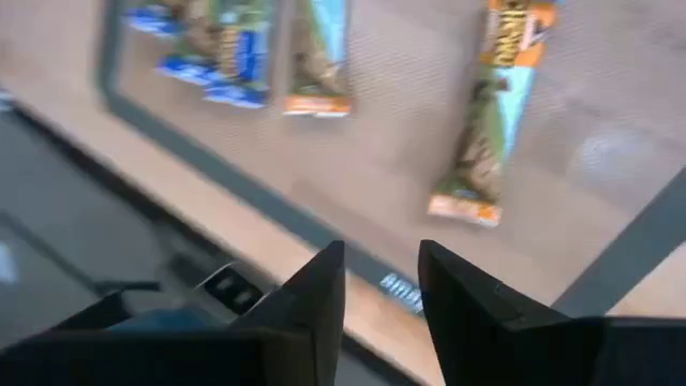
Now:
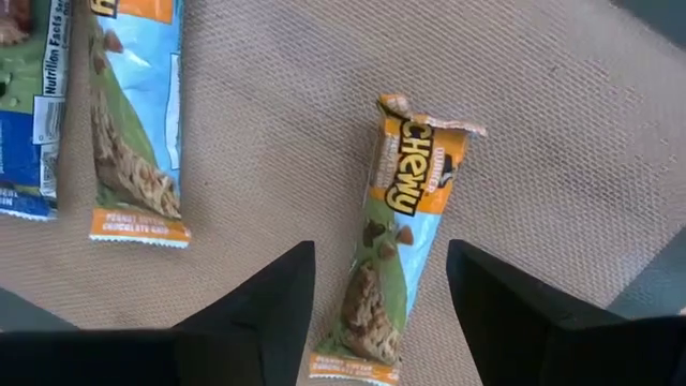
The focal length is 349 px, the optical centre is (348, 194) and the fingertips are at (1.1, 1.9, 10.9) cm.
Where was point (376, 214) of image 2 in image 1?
[482, 72]
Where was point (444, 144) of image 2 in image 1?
[535, 11]
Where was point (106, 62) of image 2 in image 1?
out of view
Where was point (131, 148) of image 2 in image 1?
[316, 45]
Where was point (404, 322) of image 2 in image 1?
[504, 157]
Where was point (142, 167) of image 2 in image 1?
[322, 57]
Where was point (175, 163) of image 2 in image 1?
[341, 57]
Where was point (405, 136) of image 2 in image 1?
[504, 10]
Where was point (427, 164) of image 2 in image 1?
[522, 28]
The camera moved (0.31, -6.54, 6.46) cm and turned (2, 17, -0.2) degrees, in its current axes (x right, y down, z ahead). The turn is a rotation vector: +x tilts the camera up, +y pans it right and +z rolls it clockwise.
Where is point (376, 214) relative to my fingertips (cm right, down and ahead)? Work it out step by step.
Same point in image 1: (482, 72)
Lens distortion: small
Without the rotation = (482, 72) rotated by (-2, -17, 0.2) degrees = (372, 93)
Disparity in y = 93 - 214 = -121 px
Pixels from centre = 93 - 194 = -101 px
Depth = (focal length · move down - pixels from centre · move ahead) / disparity = (349 · (-6.54) - (-101) · 6.46) / (-121) = (-2282.46 - (-652.46)) / (-121) = -1630 / (-121) = 13.5 cm
Right of the camera = (x - centre x) · depth / focal length = (376 - 348) · 13.5 / 349 = 1.1 cm
Down from the camera = (y - centre y) · depth / focal length = (214 - 194) · 13.5 / 349 = 0.8 cm
From the fingertips = (right, down, depth) - fingertips = (1.1, 0.8, 13.5) - (1.1, 1.9, 10.9) = (0.0, -1.1, 2.6) cm
Between the fingers? no
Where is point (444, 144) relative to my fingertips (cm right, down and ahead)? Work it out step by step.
Same point in image 1: (535, 11)
Lens distortion: small
Without the rotation = (535, 11) rotated by (-2, -17, 0.2) degrees = (416, 44)
Disparity in y = 44 - 144 = -100 px
Pixels from centre = 44 - 194 = -150 px
Depth = (focal length · move down - pixels from centre · move ahead) / disparity = (349 · (-6.54) - (-150) · 6.46) / (-100) = (-2282.46 - (-969)) / (-100) = -1313.46 / (-100) = 13.1 cm
Right of the camera = (x - centre x) · depth / focal length = (444 - 348) · 13.1 / 349 = 3.6 cm
Down from the camera = (y - centre y) · depth / focal length = (144 - 194) · 13.1 / 349 = -1.9 cm
From the fingertips = (right, down, depth) - fingertips = (3.6, -1.9, 13.1) - (1.1, 1.9, 10.9) = (2.5, -3.8, 2.2) cm
Between the fingers? no
